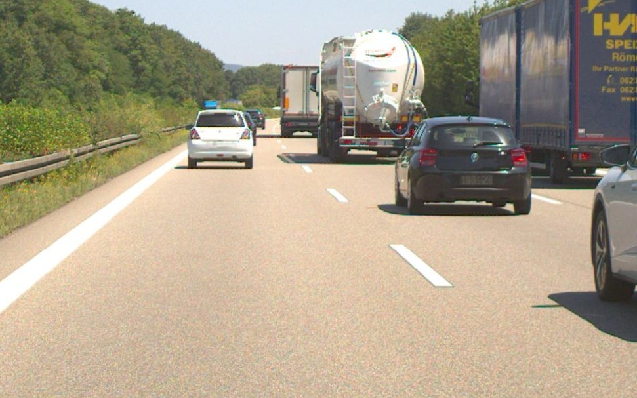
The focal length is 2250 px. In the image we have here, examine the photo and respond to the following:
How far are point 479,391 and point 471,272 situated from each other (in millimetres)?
9016

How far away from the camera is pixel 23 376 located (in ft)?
41.7

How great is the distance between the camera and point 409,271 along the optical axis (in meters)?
21.2

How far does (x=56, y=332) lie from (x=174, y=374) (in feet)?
8.35

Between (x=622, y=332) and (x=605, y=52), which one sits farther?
(x=605, y=52)

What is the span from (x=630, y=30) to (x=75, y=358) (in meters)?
30.4

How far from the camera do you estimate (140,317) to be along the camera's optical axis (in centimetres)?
1639

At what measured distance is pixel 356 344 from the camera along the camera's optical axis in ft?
48.2

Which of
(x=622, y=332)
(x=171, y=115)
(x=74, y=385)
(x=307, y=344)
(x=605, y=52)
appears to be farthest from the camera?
(x=171, y=115)

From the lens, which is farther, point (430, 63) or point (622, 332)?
point (430, 63)

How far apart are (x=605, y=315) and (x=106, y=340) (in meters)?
4.18

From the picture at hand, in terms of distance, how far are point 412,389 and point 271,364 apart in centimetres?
133

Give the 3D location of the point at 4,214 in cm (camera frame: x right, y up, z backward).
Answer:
(-374, -19, -2667)

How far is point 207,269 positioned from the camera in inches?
836

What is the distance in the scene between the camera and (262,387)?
12.3m

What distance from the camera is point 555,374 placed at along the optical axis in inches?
512

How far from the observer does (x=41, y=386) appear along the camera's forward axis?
1231 centimetres

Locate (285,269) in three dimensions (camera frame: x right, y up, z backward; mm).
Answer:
(-314, -666, -21226)

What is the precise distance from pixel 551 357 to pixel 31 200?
717 inches

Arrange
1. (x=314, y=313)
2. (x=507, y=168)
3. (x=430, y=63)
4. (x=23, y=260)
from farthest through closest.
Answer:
(x=430, y=63), (x=507, y=168), (x=23, y=260), (x=314, y=313)

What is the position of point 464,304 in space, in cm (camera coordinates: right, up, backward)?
(114, -82, -1758)

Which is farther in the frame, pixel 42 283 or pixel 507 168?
pixel 507 168

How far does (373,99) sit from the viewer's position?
207 ft
